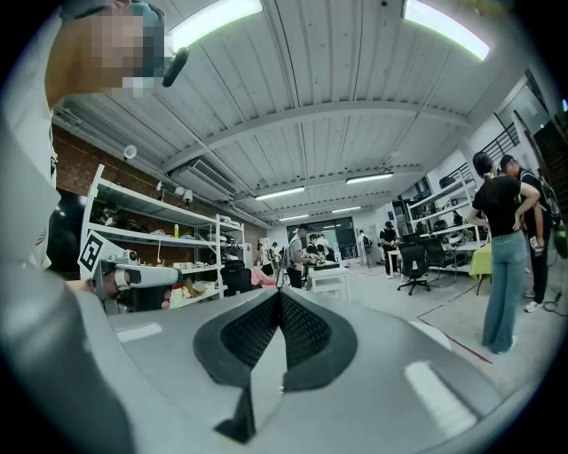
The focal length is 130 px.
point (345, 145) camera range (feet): 7.5
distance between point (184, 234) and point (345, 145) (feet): 12.1
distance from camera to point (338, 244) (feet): 19.5
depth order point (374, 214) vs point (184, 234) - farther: point (374, 214)
